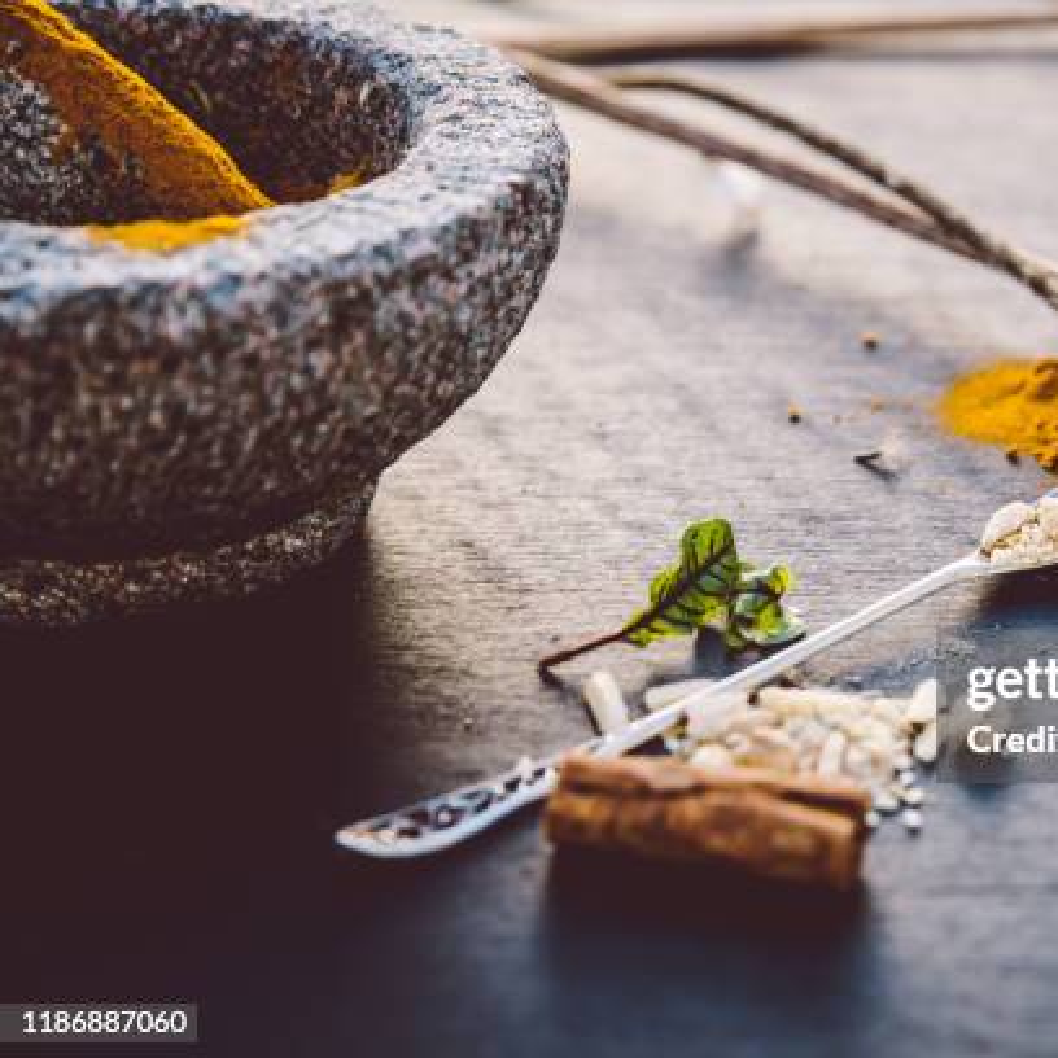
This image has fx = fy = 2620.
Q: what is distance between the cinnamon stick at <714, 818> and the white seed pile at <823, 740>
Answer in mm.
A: 28 mm.
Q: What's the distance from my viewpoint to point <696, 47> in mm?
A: 628 mm.
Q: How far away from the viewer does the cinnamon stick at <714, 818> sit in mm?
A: 347 mm.
